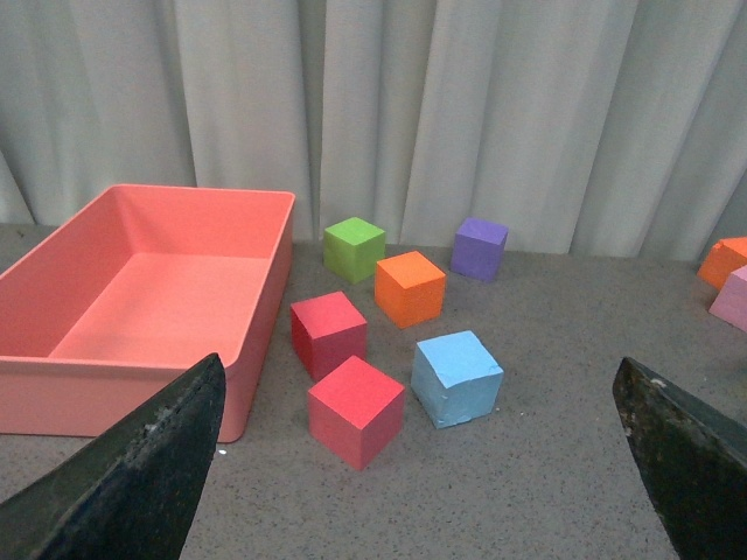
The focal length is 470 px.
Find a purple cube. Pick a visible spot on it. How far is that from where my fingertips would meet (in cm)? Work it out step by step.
Where the fingertips would meet: pixel (420, 371), depth: about 10.2 cm
Purple cube: pixel (481, 238), depth: about 62.6 cm
Forward = object depth - fingertip depth = 62.6 - 10.2 = 52.4 cm
Right of the fingertips: about 13.6 cm
Down from the fingertips: about -8.3 cm
Total distance = sqrt(forward^2 + right^2 + down^2) = sqrt(52.4^2 + 13.6^2 + (-8.3)^2) = 54.8 cm
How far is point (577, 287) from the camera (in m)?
0.654
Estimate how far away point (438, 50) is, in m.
0.559
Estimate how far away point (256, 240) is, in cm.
64.9
